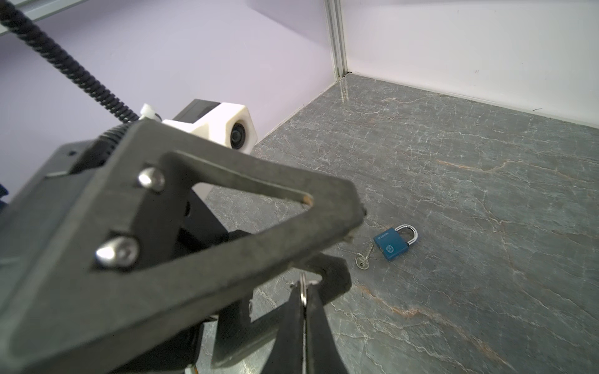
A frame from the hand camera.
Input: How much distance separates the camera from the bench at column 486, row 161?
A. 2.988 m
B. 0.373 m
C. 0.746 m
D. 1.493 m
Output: B. 0.373 m
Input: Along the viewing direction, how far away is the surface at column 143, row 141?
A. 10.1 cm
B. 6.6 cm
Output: B. 6.6 cm
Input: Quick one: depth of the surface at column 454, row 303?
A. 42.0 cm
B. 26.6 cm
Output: B. 26.6 cm
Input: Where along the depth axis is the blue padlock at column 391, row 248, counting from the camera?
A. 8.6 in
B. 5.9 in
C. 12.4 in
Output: C. 12.4 in
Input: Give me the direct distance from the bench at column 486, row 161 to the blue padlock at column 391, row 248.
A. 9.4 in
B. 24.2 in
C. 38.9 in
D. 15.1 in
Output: A. 9.4 in
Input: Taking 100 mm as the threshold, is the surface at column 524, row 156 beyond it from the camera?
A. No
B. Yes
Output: B. Yes
